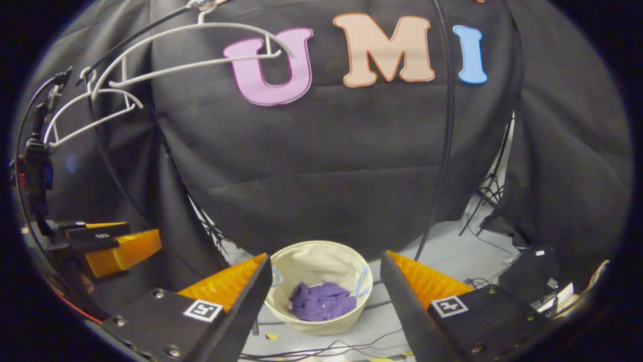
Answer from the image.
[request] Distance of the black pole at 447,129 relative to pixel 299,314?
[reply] 990 mm.
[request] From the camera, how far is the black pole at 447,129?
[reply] 405 mm.
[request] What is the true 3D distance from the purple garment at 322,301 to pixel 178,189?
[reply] 848 mm.
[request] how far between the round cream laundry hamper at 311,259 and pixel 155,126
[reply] 881 mm.
